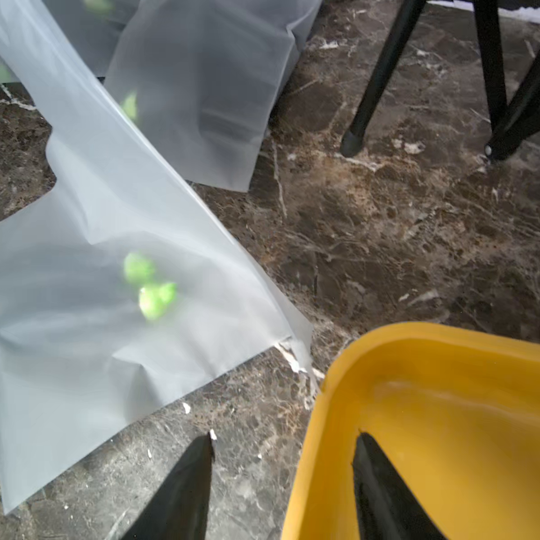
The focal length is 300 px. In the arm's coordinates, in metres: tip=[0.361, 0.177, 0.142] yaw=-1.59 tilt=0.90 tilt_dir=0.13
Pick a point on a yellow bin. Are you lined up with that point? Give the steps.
Yellow bin: at (534, 441)
Spot straight below the gripper: (298, 442)
Error right in the image ~ 0.133 m
Error up in the image ~ 0.000 m
Image right, in the arm's axes = (cos(yaw), sin(yaw)) = (cos(-1.59), sin(-1.59)) = (-0.019, -1.000)
Image up, in the arm's axes = (-sin(yaw), cos(yaw)) = (1.000, -0.019)
Move = error right * image right + error up * image up = 0.133 * (-0.019, -1.000) + 0.000 * (1.000, -0.019) = (-0.003, -0.133) m
New position = tip + move = (0.361, 0.177) + (-0.003, -0.133) = (0.358, 0.044) m
Length of the move = sqrt((-0.003)**2 + (-0.133)**2) = 0.133 m
Lined up (within 0.02 m)? 0.133 >= 0.02, so no
